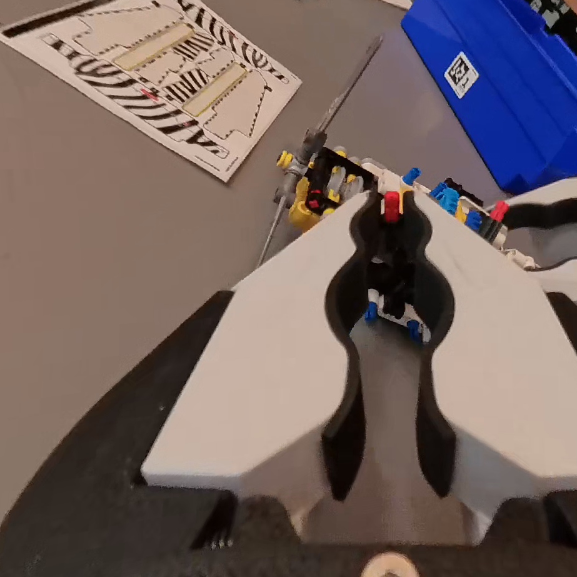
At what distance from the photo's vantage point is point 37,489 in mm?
73

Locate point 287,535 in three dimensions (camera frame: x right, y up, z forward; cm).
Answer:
(0.1, -2.8, 6.2)

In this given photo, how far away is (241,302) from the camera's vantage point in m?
0.097

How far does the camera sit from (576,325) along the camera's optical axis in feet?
0.260

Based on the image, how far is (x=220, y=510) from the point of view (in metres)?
0.067

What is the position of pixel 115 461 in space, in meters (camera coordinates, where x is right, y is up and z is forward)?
(-0.021, -0.022, 0.075)

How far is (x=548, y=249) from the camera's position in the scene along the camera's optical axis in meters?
0.260

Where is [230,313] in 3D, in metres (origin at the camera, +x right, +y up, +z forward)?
(-0.009, -0.004, 0.095)

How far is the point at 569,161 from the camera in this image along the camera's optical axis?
1.789ft

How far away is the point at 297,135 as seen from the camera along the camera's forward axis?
30.0 centimetres

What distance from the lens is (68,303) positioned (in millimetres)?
177

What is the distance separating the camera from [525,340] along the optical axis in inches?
3.09
